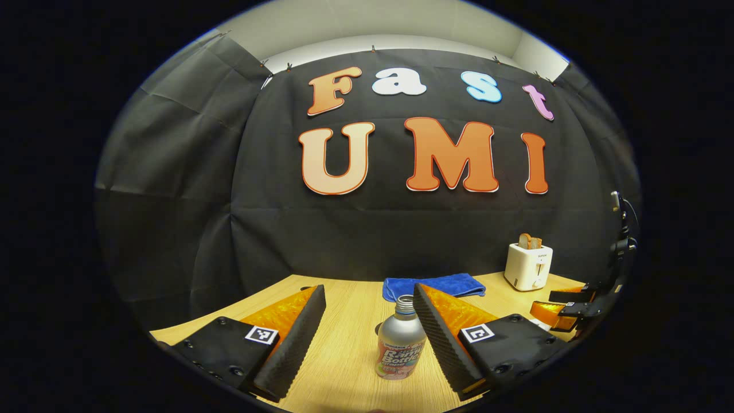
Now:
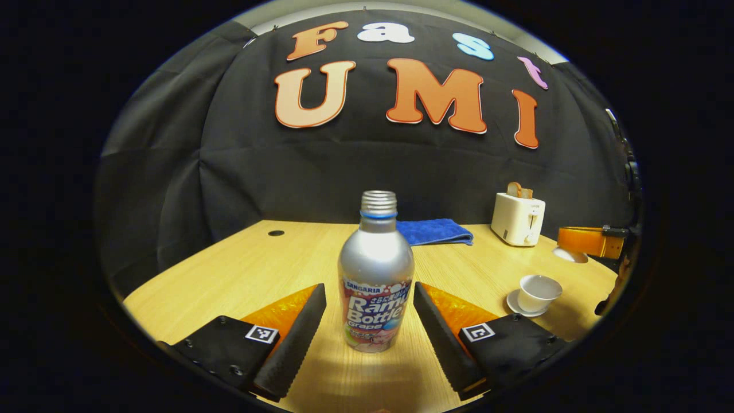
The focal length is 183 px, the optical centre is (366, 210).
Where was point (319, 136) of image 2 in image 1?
[345, 204]
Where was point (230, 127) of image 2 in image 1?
[259, 185]
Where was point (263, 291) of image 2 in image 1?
hidden
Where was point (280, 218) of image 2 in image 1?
[310, 274]
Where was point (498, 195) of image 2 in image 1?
[510, 246]
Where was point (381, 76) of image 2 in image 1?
[399, 138]
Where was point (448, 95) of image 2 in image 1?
[462, 156]
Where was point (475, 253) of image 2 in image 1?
[486, 302]
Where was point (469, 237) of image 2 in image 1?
[482, 289]
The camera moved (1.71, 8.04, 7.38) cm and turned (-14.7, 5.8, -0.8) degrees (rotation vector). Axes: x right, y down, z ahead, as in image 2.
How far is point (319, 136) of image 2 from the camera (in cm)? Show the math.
Match in image 1: (345, 204)
Lens distortion: too large to triangulate
Depth ≈ 53.3 cm
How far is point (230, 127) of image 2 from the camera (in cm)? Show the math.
Match in image 1: (259, 185)
Lens distortion: too large to triangulate
Depth ≈ 49.0 cm
